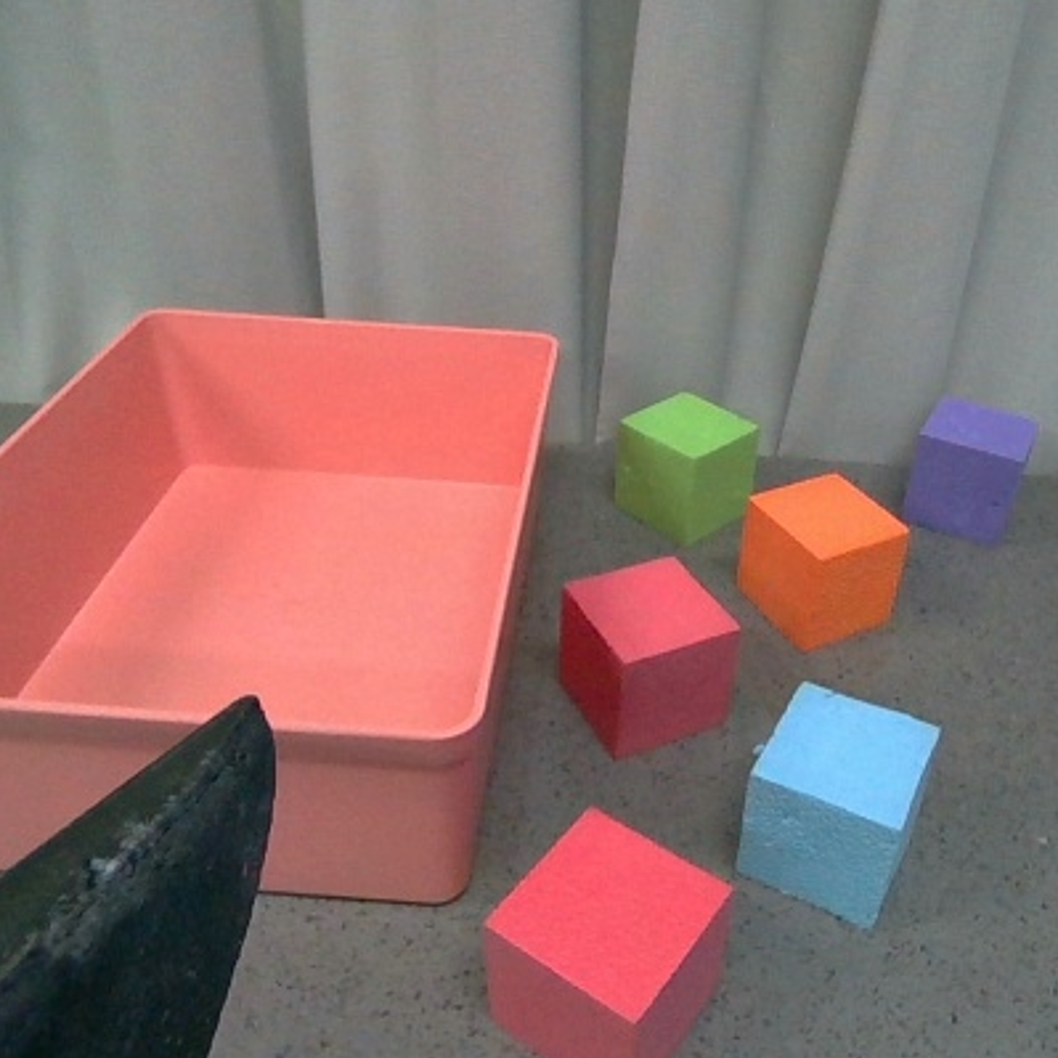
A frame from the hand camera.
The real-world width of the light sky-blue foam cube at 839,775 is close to 2.4 in.
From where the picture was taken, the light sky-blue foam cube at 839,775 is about 15.6 in away.
